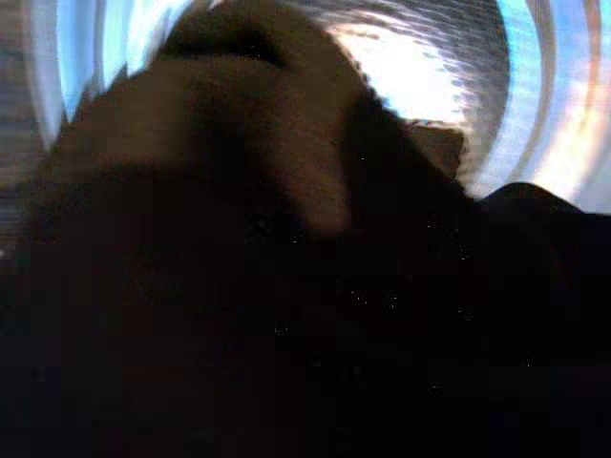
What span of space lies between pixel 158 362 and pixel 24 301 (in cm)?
2.5

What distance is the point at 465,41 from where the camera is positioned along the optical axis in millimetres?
385

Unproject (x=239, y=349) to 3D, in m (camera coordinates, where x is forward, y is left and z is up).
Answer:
(0.061, 0.011, -0.020)

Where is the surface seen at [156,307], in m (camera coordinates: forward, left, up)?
(0.066, 0.026, -0.014)

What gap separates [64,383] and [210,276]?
0.03 m

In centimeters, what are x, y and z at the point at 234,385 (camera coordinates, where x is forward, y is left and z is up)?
(5.7, 1.1, -2.4)

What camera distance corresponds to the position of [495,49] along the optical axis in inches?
15.30

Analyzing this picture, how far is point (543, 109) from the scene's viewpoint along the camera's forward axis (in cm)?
40.4

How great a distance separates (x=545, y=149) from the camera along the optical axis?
16.14 inches

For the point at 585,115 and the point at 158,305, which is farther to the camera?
the point at 585,115

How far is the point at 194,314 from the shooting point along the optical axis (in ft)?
0.22

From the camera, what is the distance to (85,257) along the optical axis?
66 millimetres

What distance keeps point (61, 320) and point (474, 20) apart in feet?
1.44

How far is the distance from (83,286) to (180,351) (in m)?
0.02

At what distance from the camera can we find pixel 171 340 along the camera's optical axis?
0.206 feet

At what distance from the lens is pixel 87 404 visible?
0.05 meters

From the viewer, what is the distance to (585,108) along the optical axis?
398mm

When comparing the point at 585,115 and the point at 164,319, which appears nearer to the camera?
the point at 164,319

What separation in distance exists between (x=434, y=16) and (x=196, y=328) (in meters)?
0.41

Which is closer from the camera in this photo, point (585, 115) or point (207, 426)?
point (207, 426)
